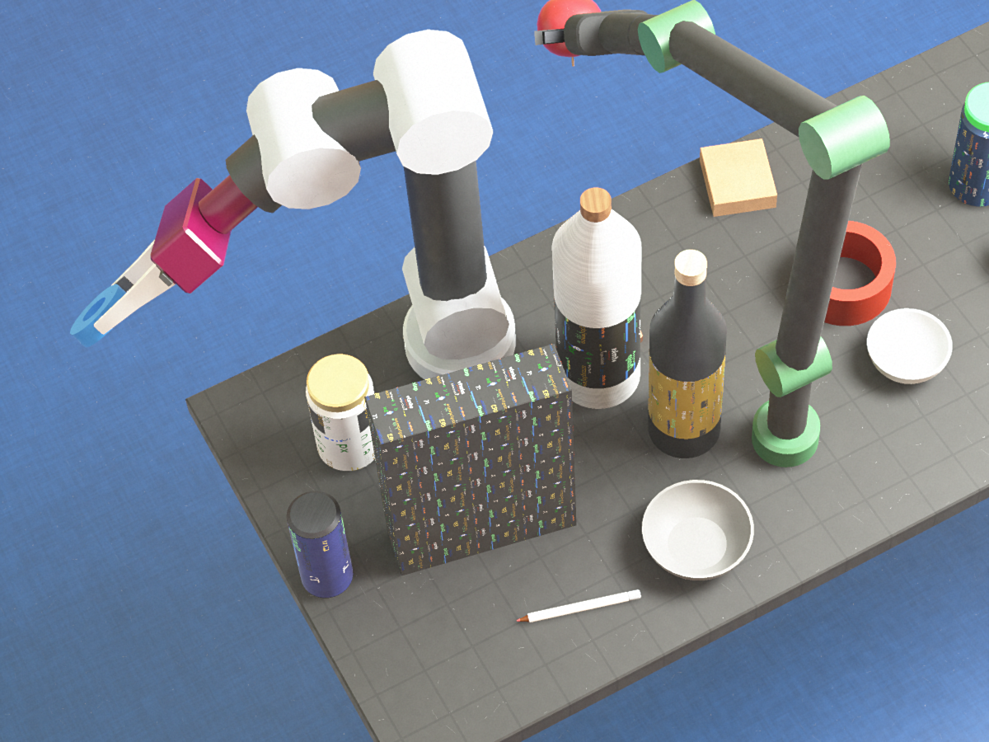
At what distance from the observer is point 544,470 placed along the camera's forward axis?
2.37m

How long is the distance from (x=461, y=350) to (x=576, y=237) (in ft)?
0.79

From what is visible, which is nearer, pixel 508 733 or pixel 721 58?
pixel 721 58

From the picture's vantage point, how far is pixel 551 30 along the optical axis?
8.204 feet

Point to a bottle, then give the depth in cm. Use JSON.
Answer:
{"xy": [686, 364], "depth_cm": 237.0}

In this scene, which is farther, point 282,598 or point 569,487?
point 282,598

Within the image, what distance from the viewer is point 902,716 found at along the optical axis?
3244 millimetres

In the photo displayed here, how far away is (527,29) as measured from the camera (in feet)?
12.84

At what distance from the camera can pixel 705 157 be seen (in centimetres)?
270.1

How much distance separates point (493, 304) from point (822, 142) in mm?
558

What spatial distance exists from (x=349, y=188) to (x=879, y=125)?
21.55 inches

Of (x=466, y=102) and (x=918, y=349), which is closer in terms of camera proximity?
(x=466, y=102)

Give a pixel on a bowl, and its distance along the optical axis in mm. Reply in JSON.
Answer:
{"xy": [697, 529], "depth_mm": 2472}

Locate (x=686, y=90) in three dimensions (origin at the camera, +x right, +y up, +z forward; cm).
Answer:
(30.3, 44.4, 383.3)

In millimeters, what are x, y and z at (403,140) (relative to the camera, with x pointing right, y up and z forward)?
(-83, 211, 2216)

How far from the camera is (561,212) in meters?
3.72

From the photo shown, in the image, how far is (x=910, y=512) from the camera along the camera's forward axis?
247.6 cm

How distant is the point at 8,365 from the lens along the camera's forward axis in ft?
11.85

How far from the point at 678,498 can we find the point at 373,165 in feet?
4.70
